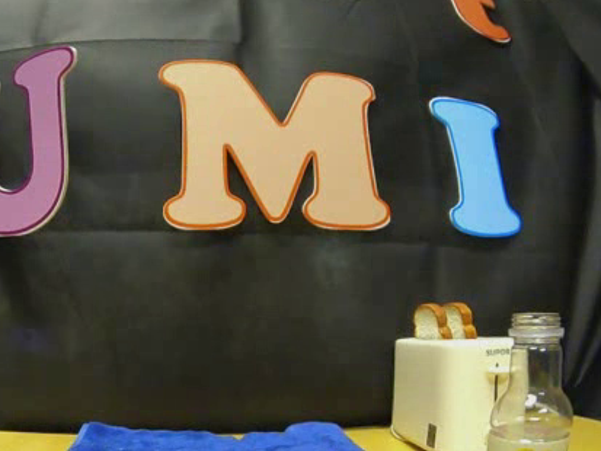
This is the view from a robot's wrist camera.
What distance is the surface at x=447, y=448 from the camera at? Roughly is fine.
47 cm
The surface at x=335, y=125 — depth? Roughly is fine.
72 cm
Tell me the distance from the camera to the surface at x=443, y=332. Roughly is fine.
56 cm
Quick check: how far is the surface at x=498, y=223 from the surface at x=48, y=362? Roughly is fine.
77 cm
